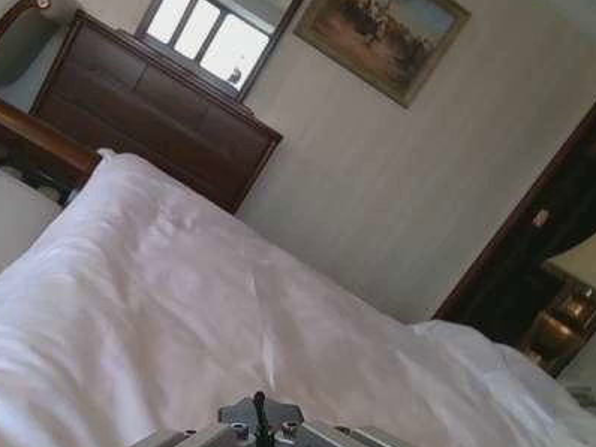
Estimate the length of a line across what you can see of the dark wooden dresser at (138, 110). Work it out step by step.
Physical size ≈ 113.9 cm
Edges: (55, 59), (253, 180)
Size in the image = √((253 − 55)² + (180 − 59)²) = 232 px
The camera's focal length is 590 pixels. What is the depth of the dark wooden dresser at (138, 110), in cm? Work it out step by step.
Distance from the camera = focal length × physical size ÷ size in the image = 590 × 113.9 ÷ 232 = 289.7 cm
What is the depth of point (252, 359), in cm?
76.2
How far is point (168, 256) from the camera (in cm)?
96.8
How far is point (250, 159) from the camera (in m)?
3.053
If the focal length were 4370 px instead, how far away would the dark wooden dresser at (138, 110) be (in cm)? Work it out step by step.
Distance from the camera = focal length × physical size ÷ size in the image = 4370 × 113.9 ÷ 232 = 2145.4 cm
